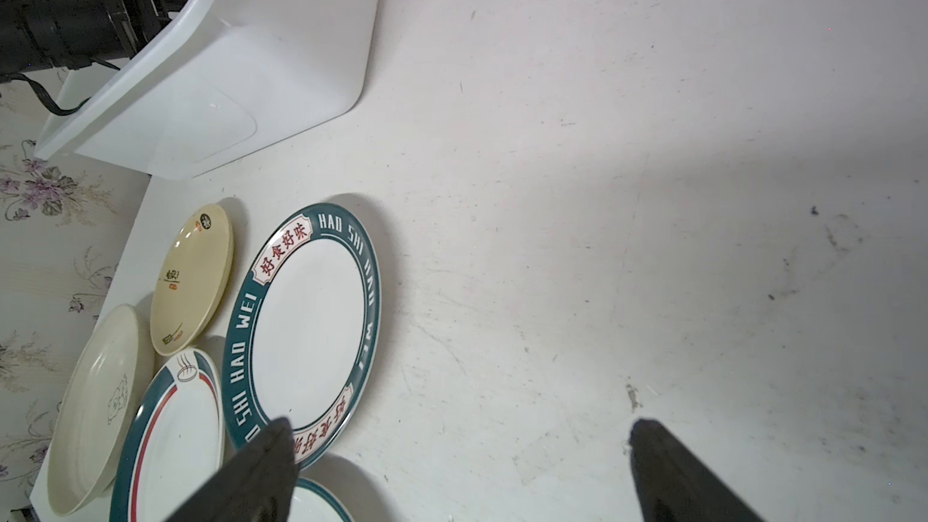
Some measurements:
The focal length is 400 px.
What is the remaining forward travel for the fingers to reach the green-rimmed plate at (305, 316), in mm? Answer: ~186 millimetres
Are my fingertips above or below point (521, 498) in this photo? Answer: above
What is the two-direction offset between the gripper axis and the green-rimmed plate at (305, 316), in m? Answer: left: 0.120 metres / down: 0.124 metres
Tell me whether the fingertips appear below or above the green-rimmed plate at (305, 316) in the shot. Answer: below
